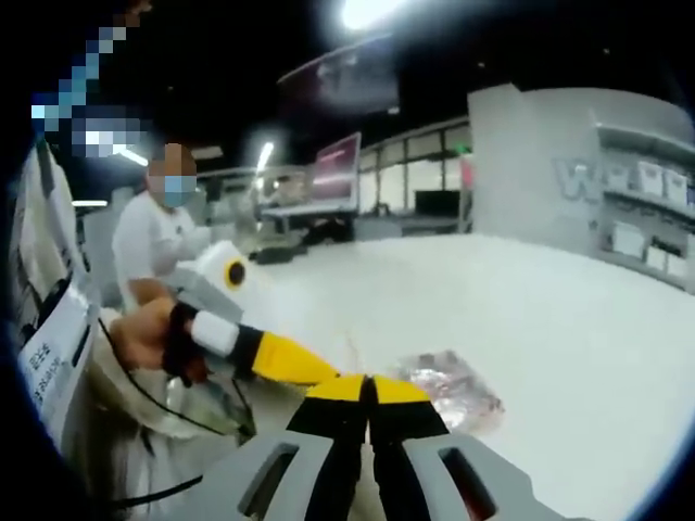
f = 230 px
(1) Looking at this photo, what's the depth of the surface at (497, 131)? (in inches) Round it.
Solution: 82 in.
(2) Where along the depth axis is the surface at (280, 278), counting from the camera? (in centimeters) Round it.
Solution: 44 cm.
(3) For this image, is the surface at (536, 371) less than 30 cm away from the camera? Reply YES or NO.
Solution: YES.
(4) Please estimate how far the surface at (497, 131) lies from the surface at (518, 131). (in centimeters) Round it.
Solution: 29 cm.
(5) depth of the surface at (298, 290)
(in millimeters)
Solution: 374 mm.
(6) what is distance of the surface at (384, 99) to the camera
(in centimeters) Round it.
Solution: 56 cm.
